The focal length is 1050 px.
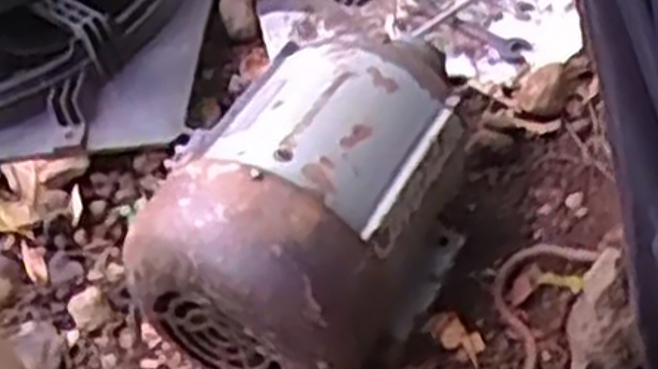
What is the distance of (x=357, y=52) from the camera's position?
28.05 inches

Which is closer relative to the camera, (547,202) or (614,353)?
(614,353)

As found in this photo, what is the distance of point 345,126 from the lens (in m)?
0.667

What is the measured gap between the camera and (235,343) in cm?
65.9

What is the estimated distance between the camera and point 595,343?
67.9cm

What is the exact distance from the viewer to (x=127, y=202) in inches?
33.88

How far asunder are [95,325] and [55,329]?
0.029 meters

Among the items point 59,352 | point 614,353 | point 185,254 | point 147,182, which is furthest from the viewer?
point 147,182

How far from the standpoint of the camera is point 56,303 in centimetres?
80.2

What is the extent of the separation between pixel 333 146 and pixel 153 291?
14.1 cm

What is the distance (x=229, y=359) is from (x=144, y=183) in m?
0.244

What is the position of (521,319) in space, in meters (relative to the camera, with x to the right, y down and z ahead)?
(0.134, 0.095, 0.731)

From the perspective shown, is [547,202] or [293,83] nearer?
[293,83]

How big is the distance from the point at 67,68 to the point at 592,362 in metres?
0.486

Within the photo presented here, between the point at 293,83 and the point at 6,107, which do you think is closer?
the point at 293,83

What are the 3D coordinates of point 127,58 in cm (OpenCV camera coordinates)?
(-17.1, -10.8, 90.8)

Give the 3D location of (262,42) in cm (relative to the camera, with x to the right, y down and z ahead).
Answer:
(-6.1, -13.2, 97.8)

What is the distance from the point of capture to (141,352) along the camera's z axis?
0.773 m

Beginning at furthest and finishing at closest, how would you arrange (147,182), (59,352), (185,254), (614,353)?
(147,182), (59,352), (614,353), (185,254)

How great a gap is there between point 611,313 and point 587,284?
0.085ft

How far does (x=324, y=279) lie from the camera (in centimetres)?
62.2

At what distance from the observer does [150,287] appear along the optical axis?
648 mm
